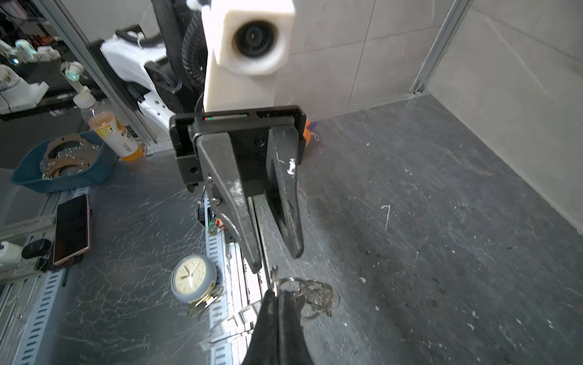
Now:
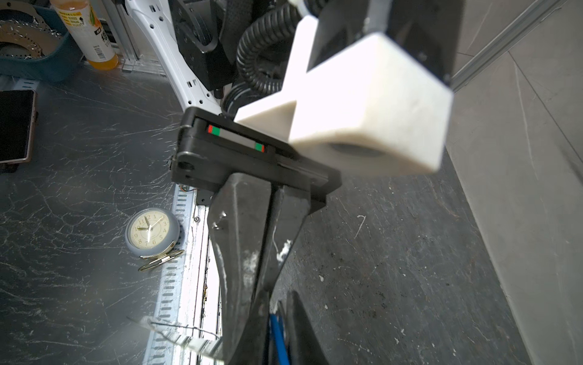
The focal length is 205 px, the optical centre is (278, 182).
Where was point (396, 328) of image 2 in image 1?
[465, 312]
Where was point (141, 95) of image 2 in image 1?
[163, 169]
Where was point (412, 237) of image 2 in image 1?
[447, 210]
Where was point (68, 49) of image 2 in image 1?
[105, 154]
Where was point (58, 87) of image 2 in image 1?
[102, 185]
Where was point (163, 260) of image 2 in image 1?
[208, 302]
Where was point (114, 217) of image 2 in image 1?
[160, 275]
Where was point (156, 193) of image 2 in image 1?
[190, 244]
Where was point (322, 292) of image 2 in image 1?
[368, 293]
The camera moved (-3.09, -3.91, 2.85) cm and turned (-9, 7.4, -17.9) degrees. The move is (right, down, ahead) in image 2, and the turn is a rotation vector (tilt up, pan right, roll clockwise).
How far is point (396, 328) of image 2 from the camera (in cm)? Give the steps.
In image 1: (465, 312)
Lens distortion: small, but non-square pixels can throw off triangulation
Depth ≈ 44.9 cm
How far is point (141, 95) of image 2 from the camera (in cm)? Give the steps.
In image 1: (163, 169)
Lens distortion: small
Corrected for the turn = (163, 169) rotated by (9, -7.4, 17.9) degrees = (137, 90)
Shift in y = 90 - 95 = -5 px, too small to triangulate
Depth ≈ 52.9 cm
